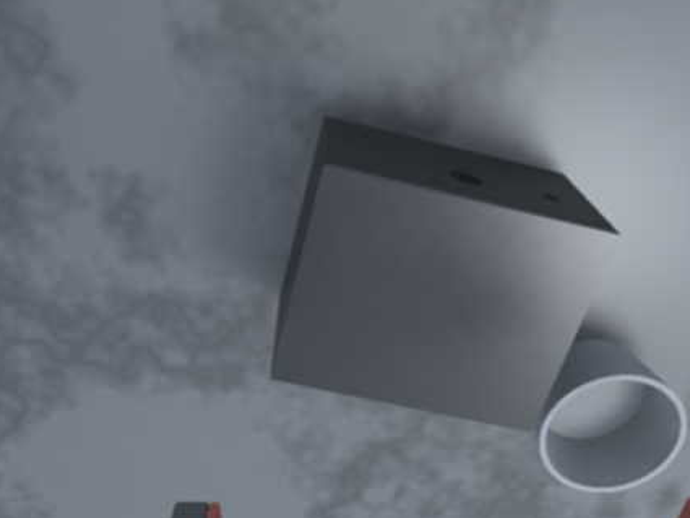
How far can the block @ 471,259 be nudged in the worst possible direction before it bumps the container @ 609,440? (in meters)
0.013
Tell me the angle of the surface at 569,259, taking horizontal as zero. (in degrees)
0
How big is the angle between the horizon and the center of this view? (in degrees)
66
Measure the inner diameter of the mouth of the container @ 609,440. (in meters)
0.039
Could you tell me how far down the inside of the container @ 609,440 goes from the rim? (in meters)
0.021
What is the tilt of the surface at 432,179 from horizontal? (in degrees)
90
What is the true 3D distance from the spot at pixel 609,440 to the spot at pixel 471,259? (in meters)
0.106
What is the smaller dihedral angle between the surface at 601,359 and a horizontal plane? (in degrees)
83
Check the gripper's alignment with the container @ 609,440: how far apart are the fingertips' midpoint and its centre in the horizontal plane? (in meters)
0.070
